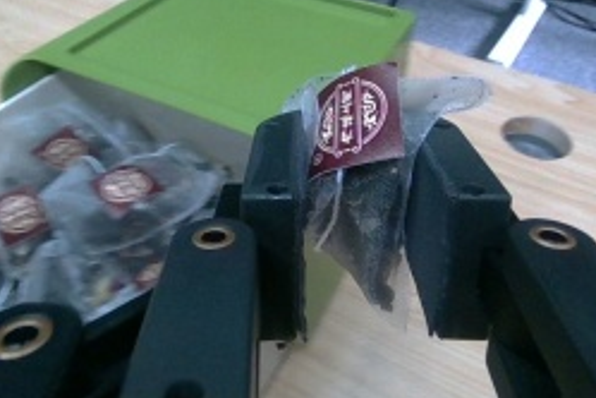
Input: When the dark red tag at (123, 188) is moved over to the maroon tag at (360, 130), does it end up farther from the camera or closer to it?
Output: closer
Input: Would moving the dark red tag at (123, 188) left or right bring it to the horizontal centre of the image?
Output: right
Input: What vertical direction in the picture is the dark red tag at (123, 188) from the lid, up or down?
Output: down
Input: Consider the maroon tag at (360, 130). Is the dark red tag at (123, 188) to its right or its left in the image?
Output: left
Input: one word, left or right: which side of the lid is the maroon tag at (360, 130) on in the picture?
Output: right
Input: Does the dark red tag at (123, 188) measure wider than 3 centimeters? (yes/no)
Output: no
